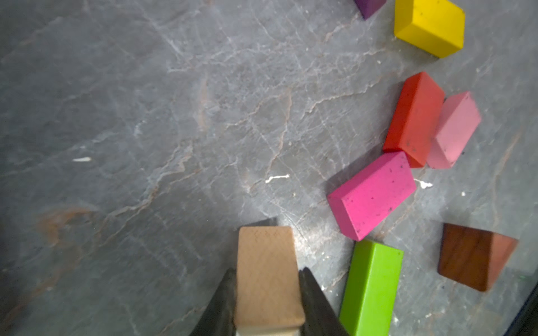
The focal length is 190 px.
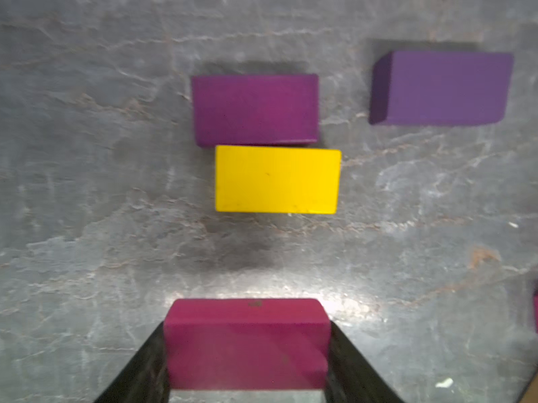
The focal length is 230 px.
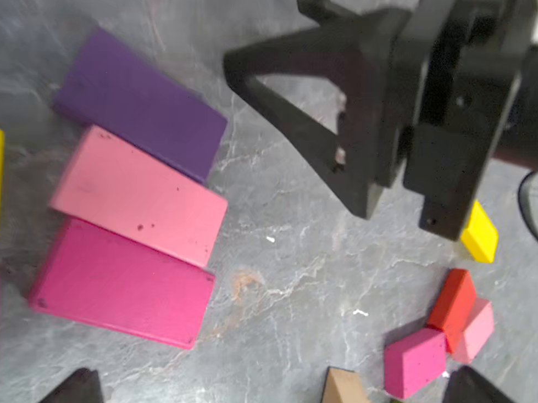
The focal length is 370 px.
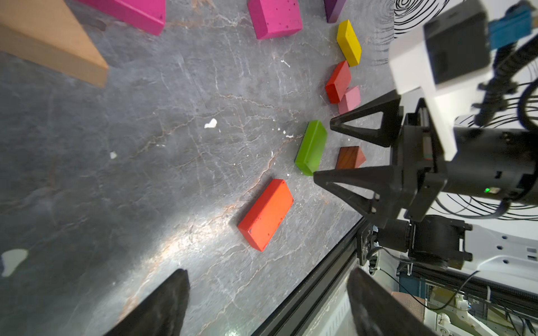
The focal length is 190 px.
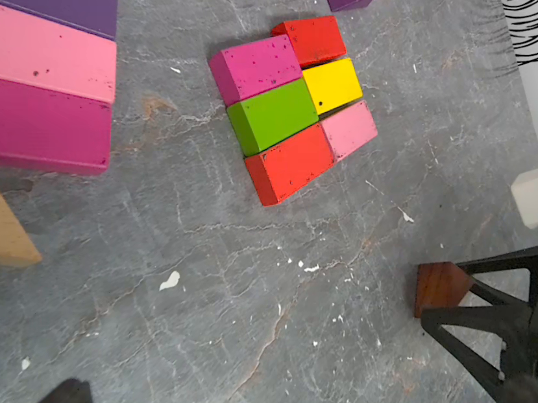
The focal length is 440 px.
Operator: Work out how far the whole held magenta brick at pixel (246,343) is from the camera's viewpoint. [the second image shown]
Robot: The whole held magenta brick at pixel (246,343) sits 3.2 inches from the camera.
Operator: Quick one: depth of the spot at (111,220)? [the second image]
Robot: The estimated depth of the spot at (111,220) from the camera is 4.5 inches.
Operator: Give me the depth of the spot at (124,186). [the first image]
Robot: The distance between the lens and the spot at (124,186) is 3.4 inches.
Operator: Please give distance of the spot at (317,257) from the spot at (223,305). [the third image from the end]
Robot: The distance separating the spot at (317,257) and the spot at (223,305) is roughly 2.6 inches.
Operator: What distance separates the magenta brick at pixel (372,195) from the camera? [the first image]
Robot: The depth of the magenta brick at pixel (372,195) is 4.6 inches.
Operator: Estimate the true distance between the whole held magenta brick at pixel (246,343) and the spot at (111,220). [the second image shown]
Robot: Straight-line distance, the whole held magenta brick at pixel (246,343) to the spot at (111,220): 3.6 inches.
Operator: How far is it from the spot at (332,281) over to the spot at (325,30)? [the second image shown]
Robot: The estimated distance from the spot at (325,30) to the spot at (332,281) is 5.0 inches.
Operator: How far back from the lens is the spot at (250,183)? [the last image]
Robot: Looking through the camera, the spot at (250,183) is about 10.2 inches away.
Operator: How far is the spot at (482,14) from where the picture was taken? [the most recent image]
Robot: In camera coordinates, the spot at (482,14) has a depth of 22.9 inches.
